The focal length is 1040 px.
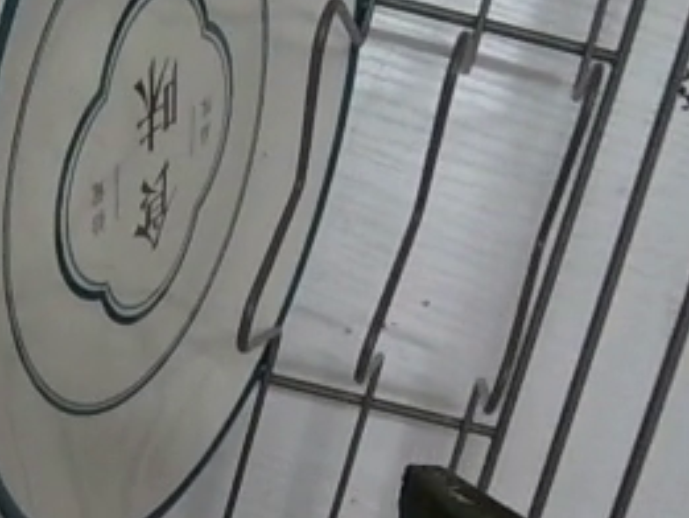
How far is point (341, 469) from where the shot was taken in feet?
1.08

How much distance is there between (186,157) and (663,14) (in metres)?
0.16

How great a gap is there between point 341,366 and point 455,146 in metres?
0.07

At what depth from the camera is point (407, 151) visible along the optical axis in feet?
1.06

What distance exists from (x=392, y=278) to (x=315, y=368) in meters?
0.04

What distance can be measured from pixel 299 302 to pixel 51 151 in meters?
0.15

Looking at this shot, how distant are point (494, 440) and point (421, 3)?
133 millimetres

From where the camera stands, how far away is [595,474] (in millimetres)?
340

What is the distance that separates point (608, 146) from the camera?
33.1cm

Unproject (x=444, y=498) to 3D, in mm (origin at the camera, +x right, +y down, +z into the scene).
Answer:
(12, 29, 127)

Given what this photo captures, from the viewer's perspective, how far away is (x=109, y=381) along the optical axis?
22.9cm

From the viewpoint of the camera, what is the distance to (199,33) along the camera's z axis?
22.7 cm

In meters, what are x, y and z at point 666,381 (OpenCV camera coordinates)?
(0.098, 0.039, 0.340)

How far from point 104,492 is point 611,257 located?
0.18 m

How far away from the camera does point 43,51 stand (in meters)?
0.17

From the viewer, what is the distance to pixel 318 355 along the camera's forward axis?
0.32 m

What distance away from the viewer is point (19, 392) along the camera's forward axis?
7.22 inches

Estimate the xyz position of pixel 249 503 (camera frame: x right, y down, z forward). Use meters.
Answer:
(-0.030, 0.077, 0.324)
